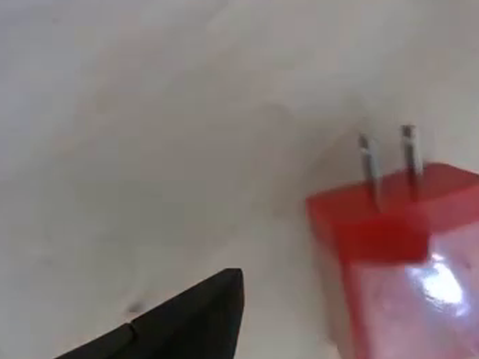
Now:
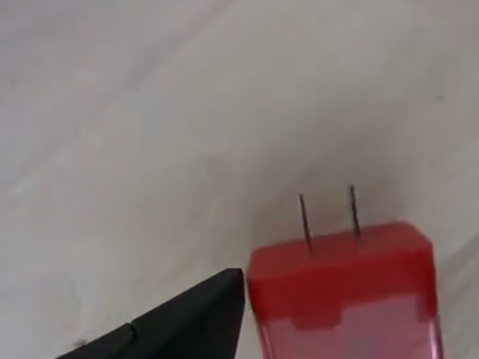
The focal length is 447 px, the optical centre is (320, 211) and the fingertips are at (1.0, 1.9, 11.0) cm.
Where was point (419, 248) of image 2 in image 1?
[474, 185]
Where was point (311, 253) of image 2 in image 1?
[370, 196]
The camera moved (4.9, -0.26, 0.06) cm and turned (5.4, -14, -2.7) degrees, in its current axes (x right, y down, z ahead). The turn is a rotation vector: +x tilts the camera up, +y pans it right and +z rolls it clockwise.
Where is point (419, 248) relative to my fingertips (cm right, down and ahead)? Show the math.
In image 1: (474, 185)
Lens distortion: small
Corrected for the turn = (474, 185) rotated by (-5.4, 14, 2.7) degrees = (611, 238)
Shift in x = 611 - 419 = 192 px
Pixels from centre = 611 - 320 = 291 px
Depth = (focal length × move right - pixels from centre × move ahead) / shift = (447 × 4.9 - 291 × 0.06) / 192 = (2190.3 - 17.46) / 192 = 2172.84 / 192 = 11.3 cm
Right of the camera = (x - centre x) × depth / focal length = (419 - 320) × 11.3 / 447 = 2.5 cm
Down from the camera = (y - centre y) × depth / focal length = (248 - 211) × 11.3 / 447 = 0.9 cm
Offset = (right, down, depth) - fingertips = (2.5, 0.9, 11.3) - (1.0, 1.9, 11.0) = (1.5, -1.0, 0.3) cm
Between the fingers? maybe
